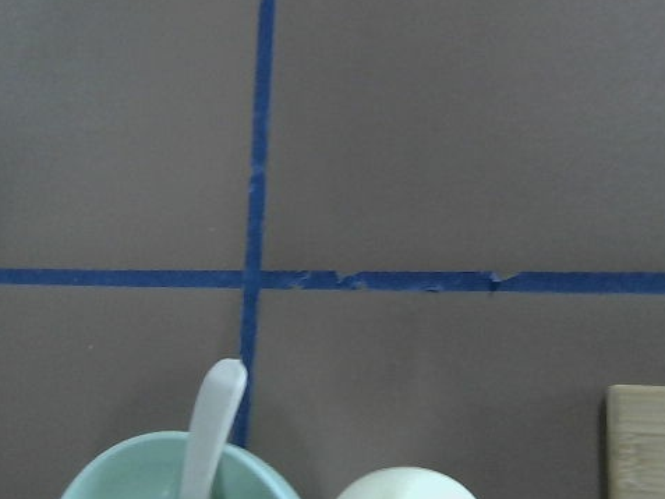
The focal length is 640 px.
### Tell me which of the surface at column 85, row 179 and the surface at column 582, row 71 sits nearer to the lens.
The surface at column 582, row 71.

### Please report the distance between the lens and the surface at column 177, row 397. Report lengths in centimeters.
Roughly 35.0 cm.

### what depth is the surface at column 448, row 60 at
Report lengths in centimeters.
Roughly 33.8 cm.

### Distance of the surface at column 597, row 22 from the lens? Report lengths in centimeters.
Roughly 31.6 cm.

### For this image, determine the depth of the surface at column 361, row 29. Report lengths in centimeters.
Roughly 35.8 cm.

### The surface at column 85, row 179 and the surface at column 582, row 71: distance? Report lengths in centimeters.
Roughly 28.8 cm.

